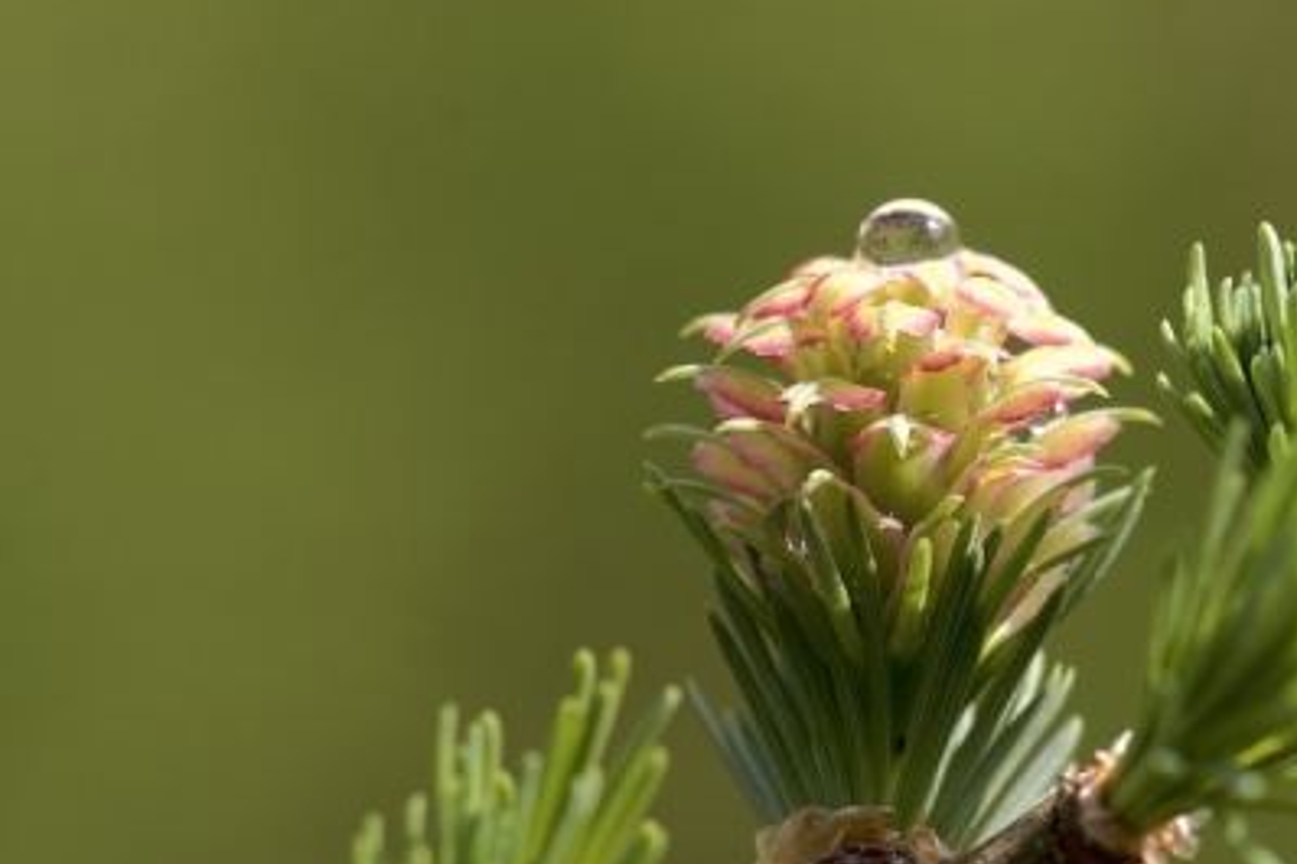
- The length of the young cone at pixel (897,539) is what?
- 0.023 m
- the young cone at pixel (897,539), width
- 0.016 m
